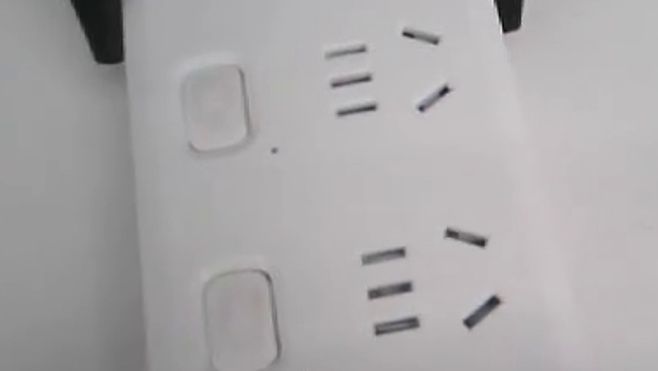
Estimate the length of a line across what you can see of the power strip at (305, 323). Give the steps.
True size ≈ 7.0 cm
Opposite edges: (148, 337), (564, 302)
Size in the image = √((564 - 148)² + (337 - 302)²) = 417 px
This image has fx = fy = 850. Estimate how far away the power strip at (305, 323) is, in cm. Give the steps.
Distance = focal length · true size / size in the image = 850 · 7.0 / 417 = 14.3 cm
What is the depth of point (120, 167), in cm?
18.5
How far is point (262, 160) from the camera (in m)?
0.154
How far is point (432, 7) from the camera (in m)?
0.165
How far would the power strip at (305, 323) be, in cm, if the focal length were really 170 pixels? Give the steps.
Distance = focal length · true size / size in the image = 170 · 7.0 / 417 = 2.9 cm
